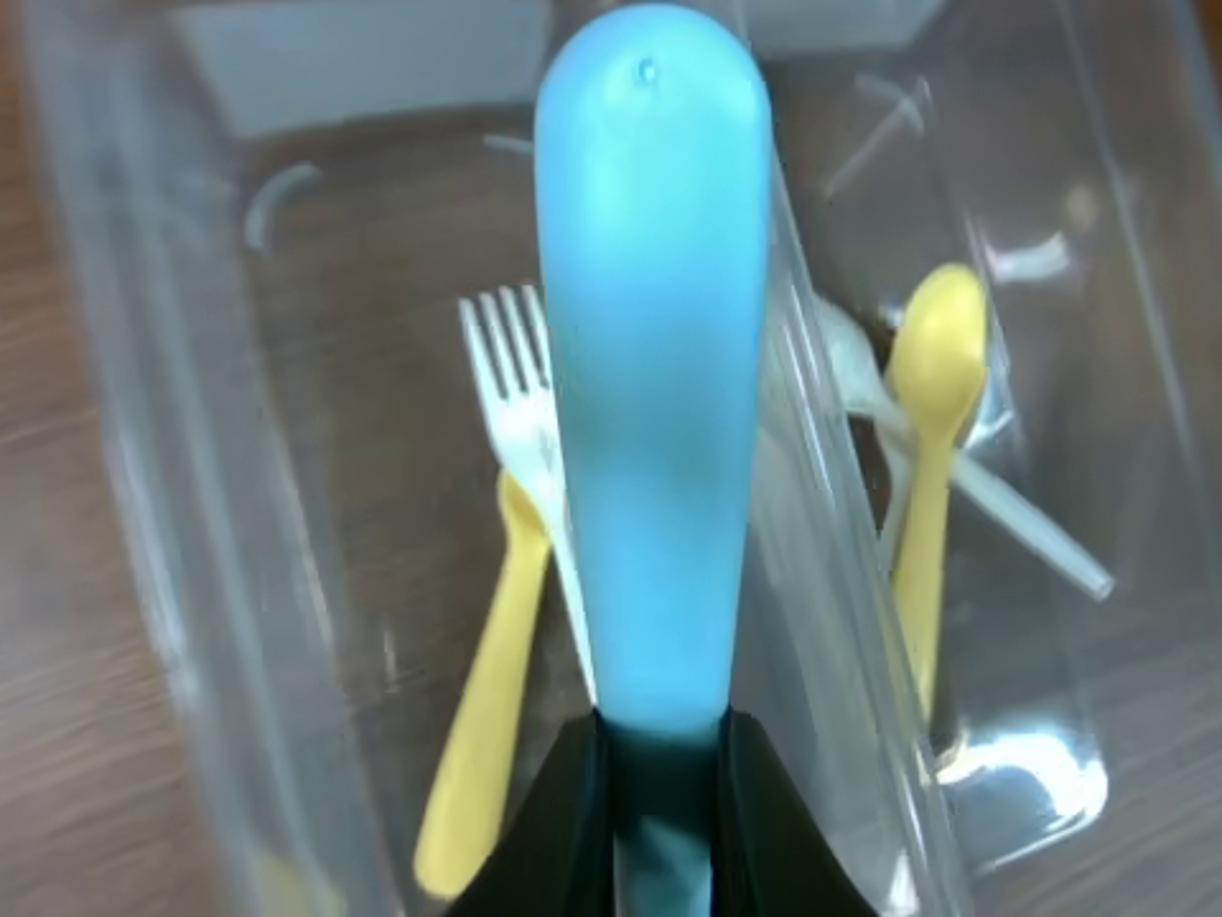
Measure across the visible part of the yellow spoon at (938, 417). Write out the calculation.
Actual span ~ 13.2 cm
Edges: (938, 271), (938, 653)
Span in pixels = 653 - 271 = 382 px
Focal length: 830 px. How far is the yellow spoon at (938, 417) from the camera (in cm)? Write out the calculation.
Depth = focal length * actual span / span in pixels = 830 * 13.2 / 382 = 28.7 cm
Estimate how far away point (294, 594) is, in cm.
24.3
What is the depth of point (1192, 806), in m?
0.313
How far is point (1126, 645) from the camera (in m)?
0.312
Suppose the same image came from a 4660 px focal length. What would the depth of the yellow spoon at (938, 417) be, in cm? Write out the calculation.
Depth = focal length * actual span / span in pixels = 4660 * 13.2 / 382 = 161.0 cm
